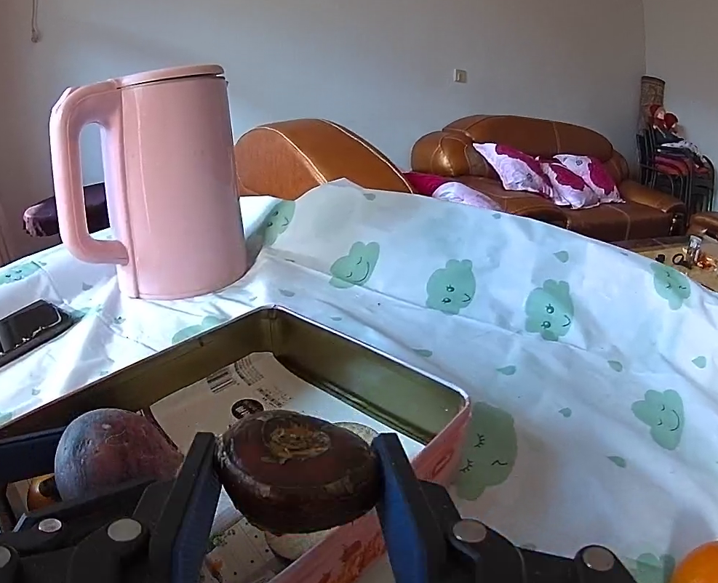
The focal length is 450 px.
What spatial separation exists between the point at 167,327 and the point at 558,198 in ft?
8.301

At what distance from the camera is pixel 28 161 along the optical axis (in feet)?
5.820

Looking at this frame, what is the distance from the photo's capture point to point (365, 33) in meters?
2.351

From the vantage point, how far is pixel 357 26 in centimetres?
231.9

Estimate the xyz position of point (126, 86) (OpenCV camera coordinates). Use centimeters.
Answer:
(-19.0, -18.2, 31.6)

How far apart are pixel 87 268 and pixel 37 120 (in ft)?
6.717

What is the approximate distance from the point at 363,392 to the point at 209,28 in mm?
2388

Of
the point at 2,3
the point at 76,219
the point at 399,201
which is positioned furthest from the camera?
the point at 2,3

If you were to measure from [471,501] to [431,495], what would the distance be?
0.132m

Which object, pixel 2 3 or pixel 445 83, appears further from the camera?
pixel 445 83

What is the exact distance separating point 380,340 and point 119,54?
231.1cm

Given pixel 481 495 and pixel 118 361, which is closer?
pixel 481 495

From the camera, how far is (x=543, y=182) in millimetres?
2368

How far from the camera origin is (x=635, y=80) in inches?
136.36

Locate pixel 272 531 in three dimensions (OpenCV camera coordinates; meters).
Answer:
(-0.019, 0.056, 0.093)

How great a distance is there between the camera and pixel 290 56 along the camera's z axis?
223.0 centimetres

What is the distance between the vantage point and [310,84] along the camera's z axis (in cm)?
234.3

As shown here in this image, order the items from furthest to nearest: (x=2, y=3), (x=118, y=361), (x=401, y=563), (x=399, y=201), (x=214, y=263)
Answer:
(x=2, y=3) → (x=399, y=201) → (x=214, y=263) → (x=118, y=361) → (x=401, y=563)

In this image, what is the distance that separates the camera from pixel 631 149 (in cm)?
368.2

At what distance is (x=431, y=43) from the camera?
8.358 feet

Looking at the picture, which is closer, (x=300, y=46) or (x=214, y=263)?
(x=214, y=263)

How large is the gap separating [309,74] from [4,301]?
7.653 ft

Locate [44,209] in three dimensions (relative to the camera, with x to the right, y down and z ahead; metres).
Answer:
(-1.309, -0.382, 1.533)
